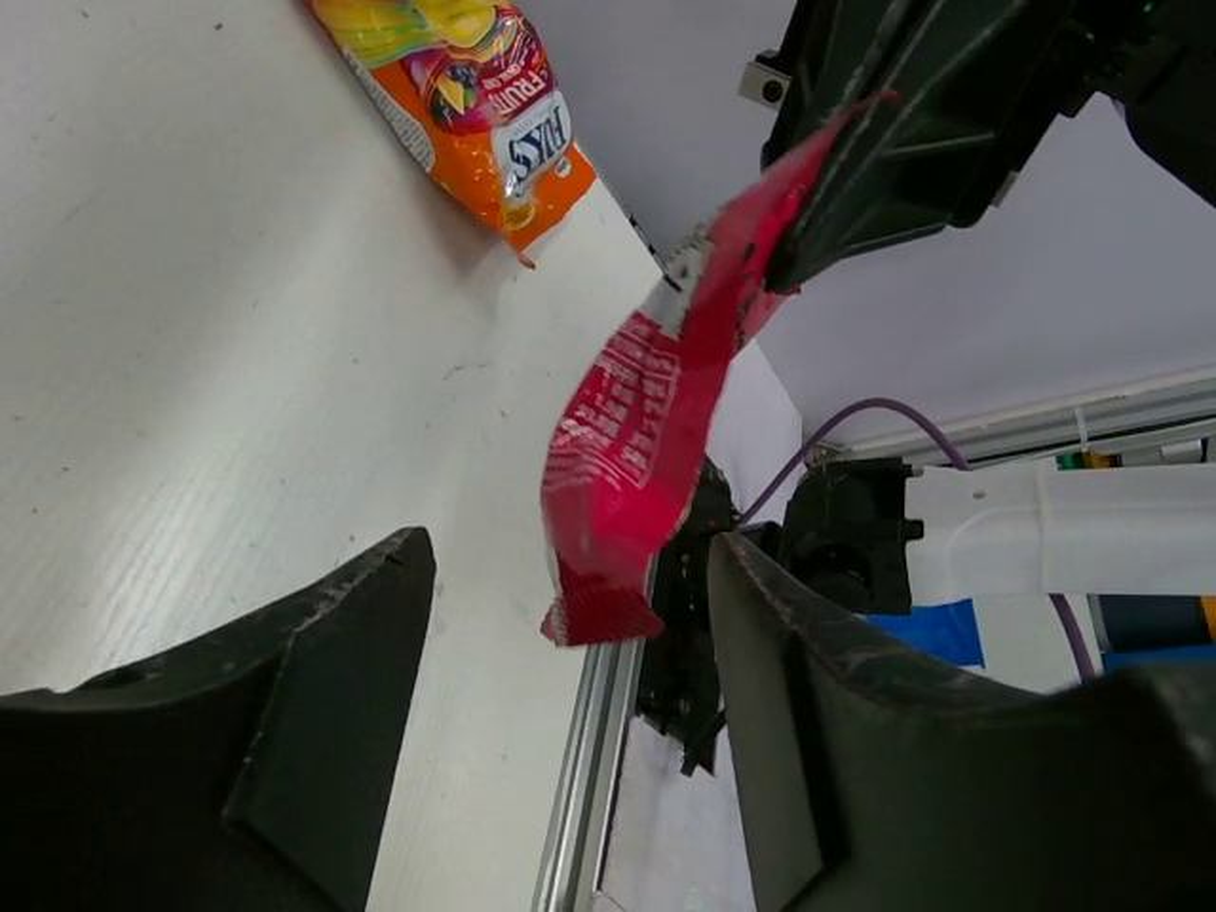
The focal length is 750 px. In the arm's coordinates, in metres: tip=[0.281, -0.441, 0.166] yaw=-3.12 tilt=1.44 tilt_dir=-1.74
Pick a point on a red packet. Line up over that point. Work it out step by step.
Red packet: at (627, 447)
Where the gripper would land: (179, 637)
Gap right in the image ≈ -0.025 m, after correcting for the viewing angle (in raw pixels, the point is right of the landing spot)
Gap up in the image ≈ 0.003 m
Image right, in the arm's axes = (cos(yaw), sin(yaw)) = (cos(-3.12), sin(-3.12)) = (-1.000, -0.022)
Image up, in the arm's axes = (-sin(yaw), cos(yaw)) = (0.022, -1.000)
Move = gap right × image right + gap up × image up = -0.025 × (-1.000, -0.022) + 0.003 × (0.022, -1.000) = (0.025, -0.002) m
Target = tip + move = (0.281, -0.441) + (0.025, -0.002) = (0.306, -0.443) m
Distance to move = √(0.025² + (-0.002)²) = 0.025 m
Lined up already (within 0.02 m)? 0.025 ≥ 0.02, so no
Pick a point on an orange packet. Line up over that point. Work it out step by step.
Orange packet: at (458, 75)
Where the gripper would land: (179, 637)
Gap right in the image ≈ 0.033 m
Gap up in the image ≈ 0.250 m
Image right, in the arm's axes = (cos(yaw), sin(yaw)) = (cos(-3.12), sin(-3.12)) = (-1.000, -0.022)
Image up, in the arm's axes = (-sin(yaw), cos(yaw)) = (0.022, -1.000)
Move = gap right × image right + gap up × image up = 0.033 × (-1.000, -0.022) + 0.250 × (0.022, -1.000) = (-0.028, -0.251) m
Target = tip + move = (0.281, -0.441) + (-0.028, -0.251) = (0.253, -0.692) m
Distance to move = √((-0.028)² + (-0.251)²) = 0.253 m
Lined up already (within 0.02 m)? 0.253 ≥ 0.02, so no
